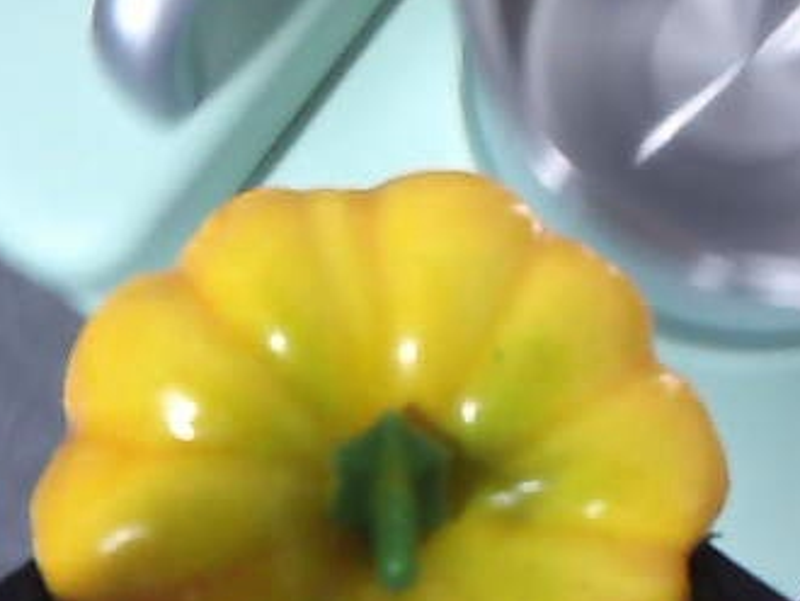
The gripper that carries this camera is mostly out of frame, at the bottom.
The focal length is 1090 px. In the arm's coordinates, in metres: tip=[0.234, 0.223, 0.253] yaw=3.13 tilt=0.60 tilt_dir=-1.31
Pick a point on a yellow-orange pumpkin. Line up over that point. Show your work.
Yellow-orange pumpkin: at (379, 507)
Spot straight below the gripper: (376, 584)
Offset right in the picture: about 0.005 m
Offset up in the picture: about 0.008 m
Picture right, in the arm's axes = (cos(yaw), sin(yaw)) = (cos(3.13), sin(3.13)) = (-1.000, 0.012)
Picture up, in the arm's axes = (-sin(yaw), cos(yaw)) = (-0.012, -1.000)
Move = offset right * picture right + offset up * picture up = 0.005 * (-1.000, 0.012) + 0.008 * (-0.012, -1.000) = (-0.005, -0.008) m
Target = tip + move = (0.234, 0.223) + (-0.005, -0.008) = (0.229, 0.215) m
Length of the move = sqrt((-0.005)^2 + (-0.008)^2) = 0.009 m
Lined up before the move (within 0.02 m)? 0.009 < 0.02, so yes
